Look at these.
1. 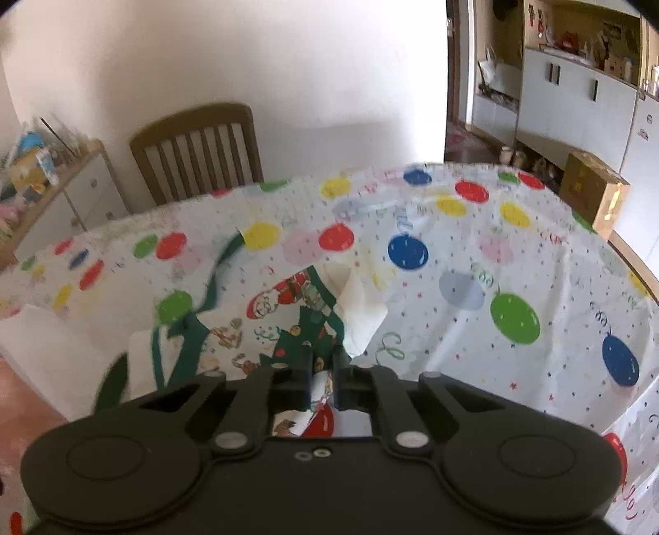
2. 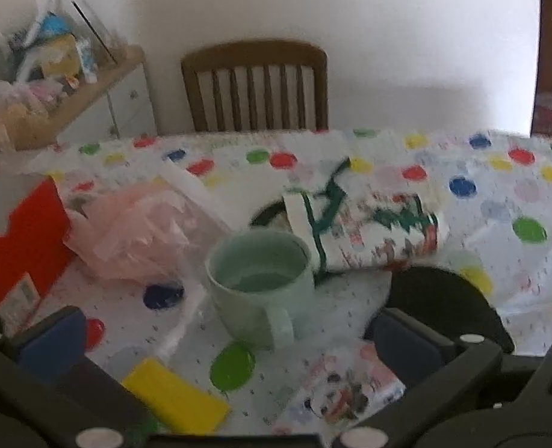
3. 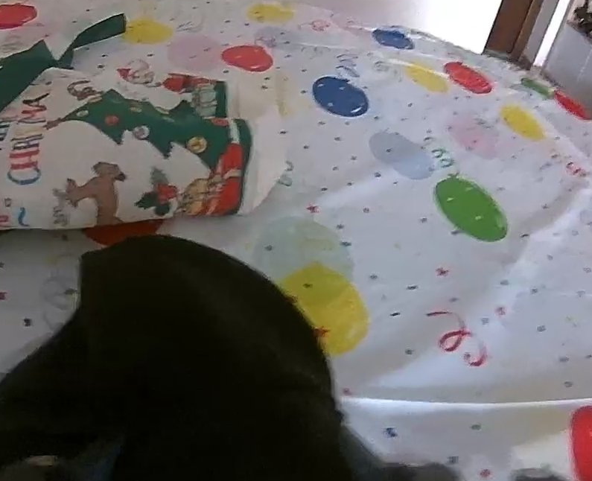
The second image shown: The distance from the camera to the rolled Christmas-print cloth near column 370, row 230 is 42.8 centimeters.
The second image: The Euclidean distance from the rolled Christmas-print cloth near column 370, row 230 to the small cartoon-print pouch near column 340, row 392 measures 17.5 centimeters.
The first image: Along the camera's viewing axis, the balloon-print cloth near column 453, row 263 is 25.5 centimeters out.
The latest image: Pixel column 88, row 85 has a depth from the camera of 22.8 centimeters.
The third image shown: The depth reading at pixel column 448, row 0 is 112.3 centimeters.
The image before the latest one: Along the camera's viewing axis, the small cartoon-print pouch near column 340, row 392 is 30.1 centimeters out.
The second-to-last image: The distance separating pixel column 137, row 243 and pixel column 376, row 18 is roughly 110.3 centimeters.
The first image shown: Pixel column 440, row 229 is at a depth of 28.8 centimeters.
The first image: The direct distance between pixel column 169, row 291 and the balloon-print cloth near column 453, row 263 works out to 26.6 centimeters.
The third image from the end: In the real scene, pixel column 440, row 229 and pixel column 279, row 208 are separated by 17.8 centimeters, point to point.
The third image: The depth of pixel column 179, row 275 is 15.8 centimeters.
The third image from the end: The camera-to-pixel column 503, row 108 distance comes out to 181.3 centimeters.
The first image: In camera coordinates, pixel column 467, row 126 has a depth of 231.0 centimeters.
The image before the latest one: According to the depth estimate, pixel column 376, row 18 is 118.9 centimeters from the camera.
